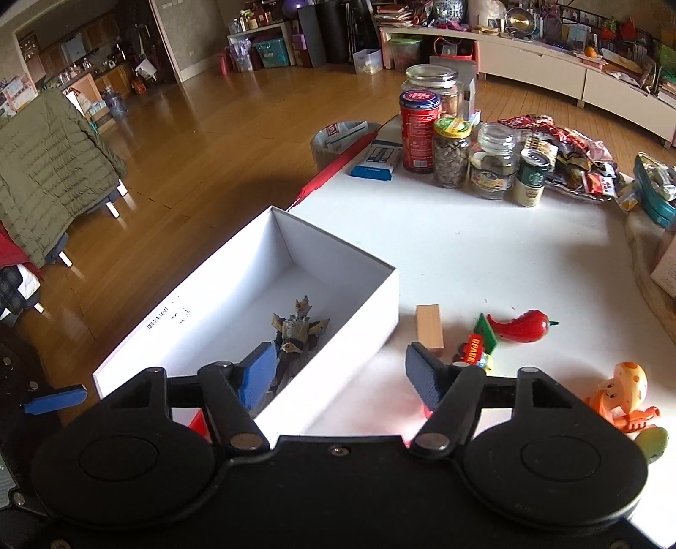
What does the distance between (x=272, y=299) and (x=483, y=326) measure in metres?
0.30

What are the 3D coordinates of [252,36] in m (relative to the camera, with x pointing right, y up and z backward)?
(-0.943, 2.518, -2.518)

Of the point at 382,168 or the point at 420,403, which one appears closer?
the point at 420,403

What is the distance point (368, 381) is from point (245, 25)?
11.649 feet

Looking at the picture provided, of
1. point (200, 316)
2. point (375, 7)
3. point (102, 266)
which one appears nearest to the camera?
point (200, 316)

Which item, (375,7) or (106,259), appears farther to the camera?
(375,7)

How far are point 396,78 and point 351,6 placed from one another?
33.43 inches

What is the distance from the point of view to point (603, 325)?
0.34 metres

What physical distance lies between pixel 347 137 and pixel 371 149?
0.573 feet

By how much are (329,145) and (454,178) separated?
396mm

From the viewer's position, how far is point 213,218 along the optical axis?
44.52 inches

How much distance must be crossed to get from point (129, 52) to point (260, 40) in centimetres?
342.1

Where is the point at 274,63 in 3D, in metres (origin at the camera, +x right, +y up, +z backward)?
(-0.666, 2.120, -2.579)

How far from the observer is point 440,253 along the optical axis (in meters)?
0.47

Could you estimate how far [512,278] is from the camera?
0.42 meters

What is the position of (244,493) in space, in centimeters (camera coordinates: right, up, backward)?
(-1.7, -3.7, -4.3)

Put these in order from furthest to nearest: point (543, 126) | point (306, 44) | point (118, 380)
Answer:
point (306, 44) > point (543, 126) > point (118, 380)

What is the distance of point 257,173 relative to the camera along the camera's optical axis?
127.6 centimetres

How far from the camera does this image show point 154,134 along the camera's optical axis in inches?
80.68

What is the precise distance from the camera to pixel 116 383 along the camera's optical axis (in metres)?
0.31

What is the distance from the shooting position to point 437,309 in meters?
0.38

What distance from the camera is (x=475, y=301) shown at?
407mm

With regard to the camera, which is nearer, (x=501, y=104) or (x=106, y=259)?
(x=106, y=259)
